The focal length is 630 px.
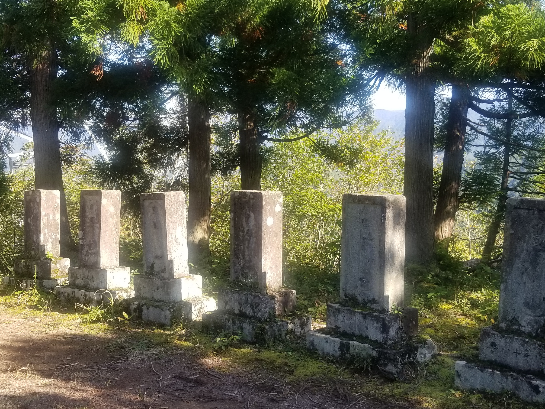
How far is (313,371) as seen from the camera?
17.2 feet

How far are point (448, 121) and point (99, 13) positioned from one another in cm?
565

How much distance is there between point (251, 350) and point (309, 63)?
4.78m

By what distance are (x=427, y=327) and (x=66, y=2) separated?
6263mm

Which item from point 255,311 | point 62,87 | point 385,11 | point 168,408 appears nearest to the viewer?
point 168,408

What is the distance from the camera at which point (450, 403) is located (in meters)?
4.57

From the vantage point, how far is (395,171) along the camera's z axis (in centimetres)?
1201

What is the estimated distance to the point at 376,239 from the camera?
5334 mm

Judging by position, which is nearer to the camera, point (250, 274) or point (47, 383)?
point (47, 383)

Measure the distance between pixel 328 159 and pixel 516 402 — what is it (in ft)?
21.6

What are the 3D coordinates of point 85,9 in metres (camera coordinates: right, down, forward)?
(-2.44, -2.55, 8.17)

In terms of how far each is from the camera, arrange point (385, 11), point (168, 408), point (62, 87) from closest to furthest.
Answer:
point (168, 408) < point (385, 11) < point (62, 87)

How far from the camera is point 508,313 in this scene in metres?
4.72

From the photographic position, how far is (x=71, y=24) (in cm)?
882

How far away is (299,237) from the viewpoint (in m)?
11.9

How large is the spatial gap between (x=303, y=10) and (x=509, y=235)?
501 cm

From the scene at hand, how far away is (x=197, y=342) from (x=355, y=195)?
209 cm

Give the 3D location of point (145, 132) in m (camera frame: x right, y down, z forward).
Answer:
(-2.27, -1.28, 11.26)

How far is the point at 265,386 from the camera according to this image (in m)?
4.92

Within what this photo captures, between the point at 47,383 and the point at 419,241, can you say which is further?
the point at 419,241

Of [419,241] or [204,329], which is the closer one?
[204,329]

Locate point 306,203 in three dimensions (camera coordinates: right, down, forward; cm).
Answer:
(64, -2, 1178)

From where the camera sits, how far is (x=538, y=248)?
458 cm
